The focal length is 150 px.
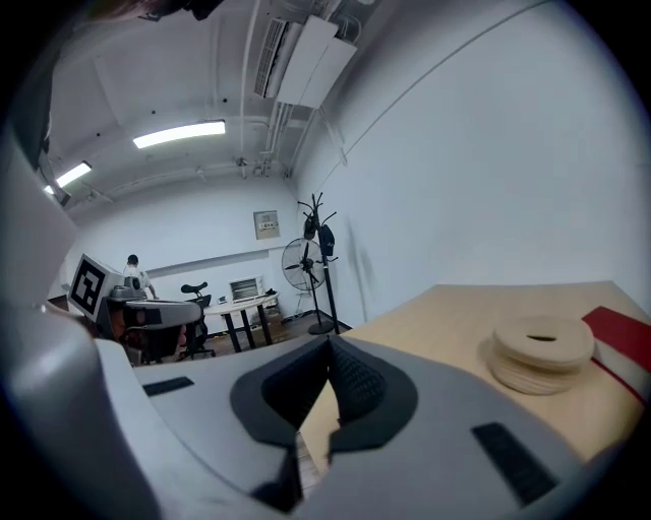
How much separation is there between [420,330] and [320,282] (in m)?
1.772

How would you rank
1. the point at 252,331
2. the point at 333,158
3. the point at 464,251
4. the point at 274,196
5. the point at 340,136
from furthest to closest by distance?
the point at 274,196 > the point at 252,331 > the point at 333,158 > the point at 340,136 > the point at 464,251

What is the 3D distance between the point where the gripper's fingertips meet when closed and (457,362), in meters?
0.394

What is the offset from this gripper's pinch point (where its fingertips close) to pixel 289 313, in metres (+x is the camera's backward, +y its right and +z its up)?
(-2.834, -0.783, -0.992)

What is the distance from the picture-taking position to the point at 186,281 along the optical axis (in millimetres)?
2194

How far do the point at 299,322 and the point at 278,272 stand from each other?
1.043 meters

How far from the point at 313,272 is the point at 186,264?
236.3 centimetres

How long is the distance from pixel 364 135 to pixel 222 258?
288.7cm

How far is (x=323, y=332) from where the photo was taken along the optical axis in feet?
6.950

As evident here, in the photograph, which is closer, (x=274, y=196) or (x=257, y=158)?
(x=257, y=158)

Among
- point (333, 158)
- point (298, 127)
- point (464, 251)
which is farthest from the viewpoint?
point (298, 127)

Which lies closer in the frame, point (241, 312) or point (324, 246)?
point (324, 246)

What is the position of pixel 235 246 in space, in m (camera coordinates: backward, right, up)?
(-2.593, -1.734, 0.281)

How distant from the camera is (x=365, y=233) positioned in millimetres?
1458

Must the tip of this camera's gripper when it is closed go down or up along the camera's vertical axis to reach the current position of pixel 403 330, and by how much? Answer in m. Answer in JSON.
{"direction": "down", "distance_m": 0.193}

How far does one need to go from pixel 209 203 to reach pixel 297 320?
9.281 feet

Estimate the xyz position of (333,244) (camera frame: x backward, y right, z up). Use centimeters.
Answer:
(-142.2, 4.0, 16.0)

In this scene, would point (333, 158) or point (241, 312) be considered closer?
point (333, 158)

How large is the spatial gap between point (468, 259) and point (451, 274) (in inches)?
5.73

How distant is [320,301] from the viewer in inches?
113.75

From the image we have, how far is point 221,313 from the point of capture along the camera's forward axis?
1345 millimetres

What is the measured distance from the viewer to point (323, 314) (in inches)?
113.46

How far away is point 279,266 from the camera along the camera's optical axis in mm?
2935

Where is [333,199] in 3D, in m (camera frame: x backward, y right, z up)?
(-1.873, 0.055, 0.789)

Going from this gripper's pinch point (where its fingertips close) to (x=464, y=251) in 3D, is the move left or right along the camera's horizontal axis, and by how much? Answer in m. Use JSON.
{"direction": "right", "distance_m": 0.772}

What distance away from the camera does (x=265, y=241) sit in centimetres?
284.6

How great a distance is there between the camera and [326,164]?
1840 mm
